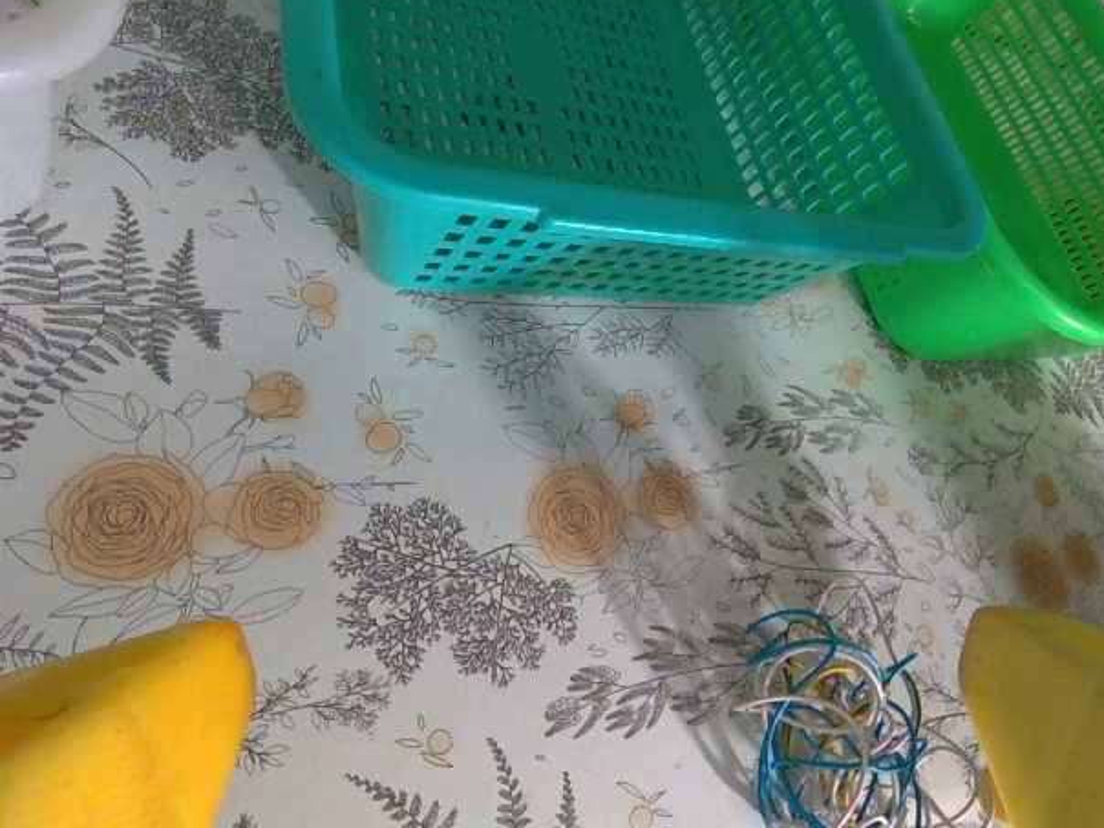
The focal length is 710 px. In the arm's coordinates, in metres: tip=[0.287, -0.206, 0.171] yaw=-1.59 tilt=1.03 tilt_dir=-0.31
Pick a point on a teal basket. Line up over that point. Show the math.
Teal basket: pixel (640, 225)
Spot straight below the gripper: (386, 730)
Error right in the picture: about 0.035 m
Error up in the picture: about 0.123 m
Picture right, in the arm's axes = (cos(yaw), sin(yaw)) = (cos(-1.59), sin(-1.59)) = (-0.019, -1.000)
Picture up, in the arm's axes = (-sin(yaw), cos(yaw)) = (1.000, -0.019)
Move = error right * picture right + error up * picture up = 0.035 * (-0.019, -1.000) + 0.123 * (1.000, -0.019) = (0.122, -0.037) m
Goal = tip + move = (0.287, -0.206) + (0.122, -0.037) = (0.409, -0.243) m
Distance to move = sqrt(0.122^2 + (-0.037)^2) = 0.127 m
Already lined up (within 0.02 m)? 0.127 >= 0.02, so no
